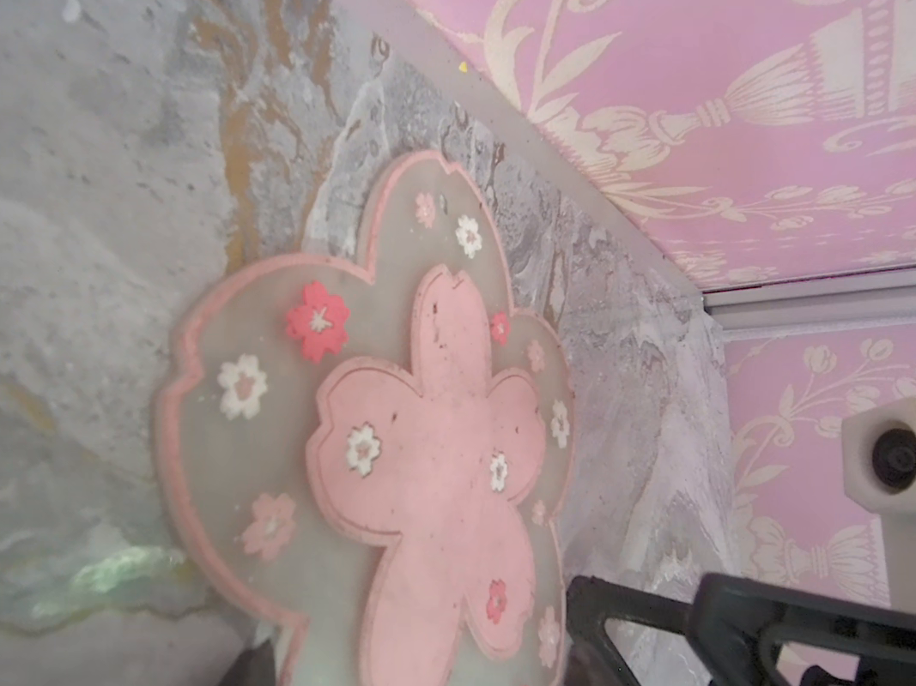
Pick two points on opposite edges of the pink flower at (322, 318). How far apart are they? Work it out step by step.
Real span: about 1.4 cm
Opposite edges: (301, 348), (339, 296)
Apparent span = sqrt((339 - 301)^2 + (348 - 296)^2) = 64 px
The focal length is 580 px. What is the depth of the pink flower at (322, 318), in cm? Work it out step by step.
Depth = focal length * real span / apparent span = 580 * 1.4 / 64 = 12.7 cm
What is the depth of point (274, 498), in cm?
10.5
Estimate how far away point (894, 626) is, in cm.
11.6
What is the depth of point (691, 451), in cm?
36.0
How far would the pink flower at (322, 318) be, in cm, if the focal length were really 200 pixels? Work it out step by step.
Depth = focal length * real span / apparent span = 200 * 1.4 / 64 = 4.4 cm
